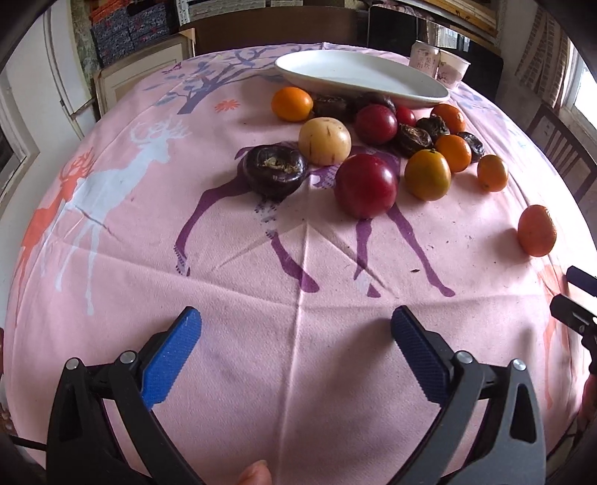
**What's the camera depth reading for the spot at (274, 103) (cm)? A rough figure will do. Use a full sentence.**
The distance between the lens and the spot at (274, 103) is 19 centimetres.

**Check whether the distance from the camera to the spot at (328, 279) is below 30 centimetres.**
Yes.

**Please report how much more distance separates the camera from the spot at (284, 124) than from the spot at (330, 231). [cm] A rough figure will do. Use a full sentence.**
The range offset of the spot at (284, 124) beyond the spot at (330, 231) is 7 centimetres.

